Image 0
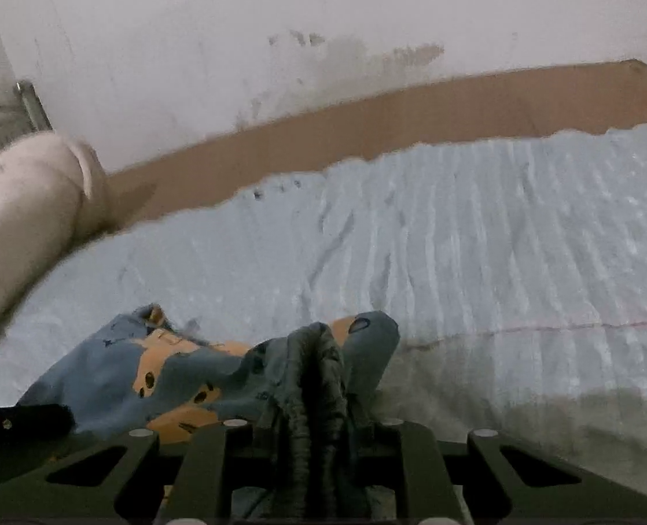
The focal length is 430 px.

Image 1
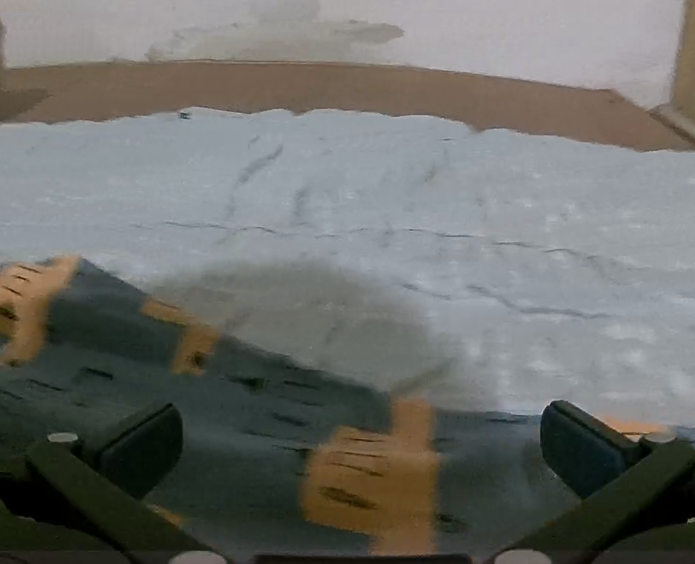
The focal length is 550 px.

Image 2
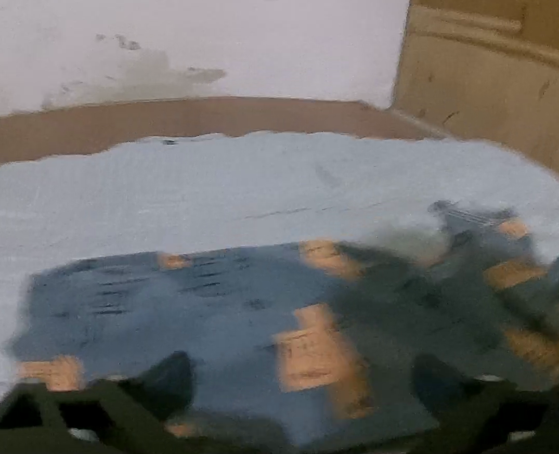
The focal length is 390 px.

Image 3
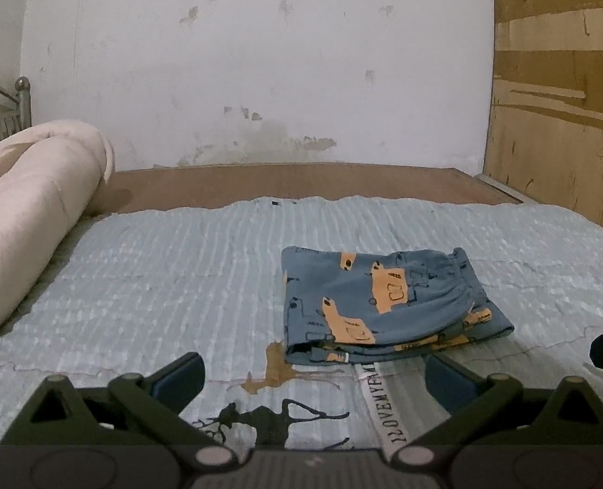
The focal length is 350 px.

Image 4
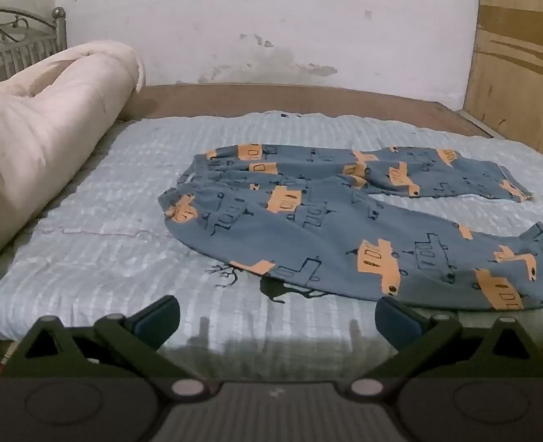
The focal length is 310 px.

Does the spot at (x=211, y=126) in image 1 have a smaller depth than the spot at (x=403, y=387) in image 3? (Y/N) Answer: N
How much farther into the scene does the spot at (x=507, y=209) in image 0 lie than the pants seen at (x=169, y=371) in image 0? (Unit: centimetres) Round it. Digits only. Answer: 9
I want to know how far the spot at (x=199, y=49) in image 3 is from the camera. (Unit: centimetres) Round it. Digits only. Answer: 125
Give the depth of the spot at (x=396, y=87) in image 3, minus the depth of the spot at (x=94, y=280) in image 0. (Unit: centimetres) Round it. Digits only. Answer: 85
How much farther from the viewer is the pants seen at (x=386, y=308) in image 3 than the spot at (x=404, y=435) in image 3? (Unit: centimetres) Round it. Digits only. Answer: 14
